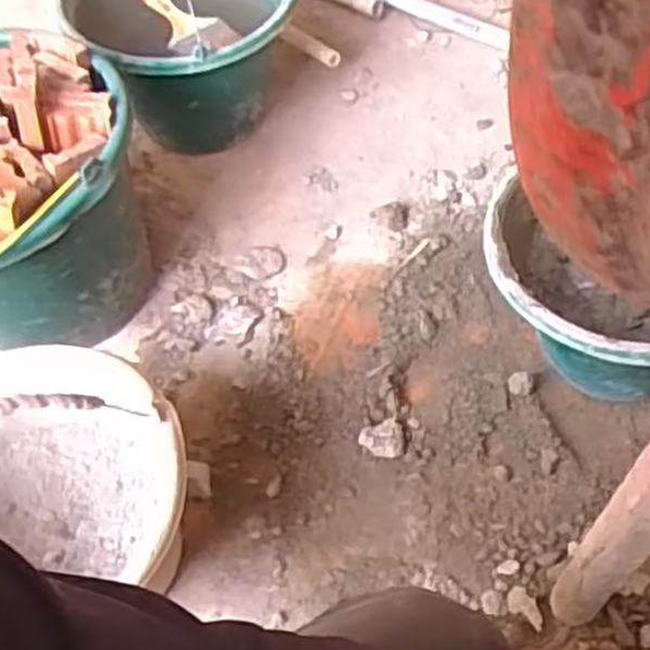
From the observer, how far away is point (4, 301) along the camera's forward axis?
2.698 ft

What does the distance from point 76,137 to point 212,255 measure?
0.767 ft

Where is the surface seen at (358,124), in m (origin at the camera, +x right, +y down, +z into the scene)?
(0.047, -0.263, 1.133)

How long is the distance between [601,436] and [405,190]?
39.7 centimetres

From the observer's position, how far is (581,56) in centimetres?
9.2

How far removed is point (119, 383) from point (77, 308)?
20.3 cm

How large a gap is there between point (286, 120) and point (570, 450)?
1.952 ft

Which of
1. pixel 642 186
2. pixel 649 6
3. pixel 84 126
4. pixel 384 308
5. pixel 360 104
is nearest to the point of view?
pixel 649 6

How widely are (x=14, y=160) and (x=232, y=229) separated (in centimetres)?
29.3

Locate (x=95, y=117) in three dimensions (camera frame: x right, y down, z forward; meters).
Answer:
(-0.209, -0.189, 0.817)

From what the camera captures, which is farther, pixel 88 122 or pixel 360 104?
pixel 360 104

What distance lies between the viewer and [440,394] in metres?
0.865

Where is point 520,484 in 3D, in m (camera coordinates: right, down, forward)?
(0.193, 0.157, 0.799)

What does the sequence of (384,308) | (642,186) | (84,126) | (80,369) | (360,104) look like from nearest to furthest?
(642,186) < (80,369) < (84,126) < (384,308) < (360,104)

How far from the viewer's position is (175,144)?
112.0cm

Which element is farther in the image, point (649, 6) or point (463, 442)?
point (463, 442)

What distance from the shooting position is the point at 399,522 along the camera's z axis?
789mm

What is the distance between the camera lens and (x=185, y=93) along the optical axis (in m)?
0.973

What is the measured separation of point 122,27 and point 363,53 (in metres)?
0.346

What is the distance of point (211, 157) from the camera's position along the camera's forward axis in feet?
3.632

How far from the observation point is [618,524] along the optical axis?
504mm

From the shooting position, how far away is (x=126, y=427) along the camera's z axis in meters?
0.775
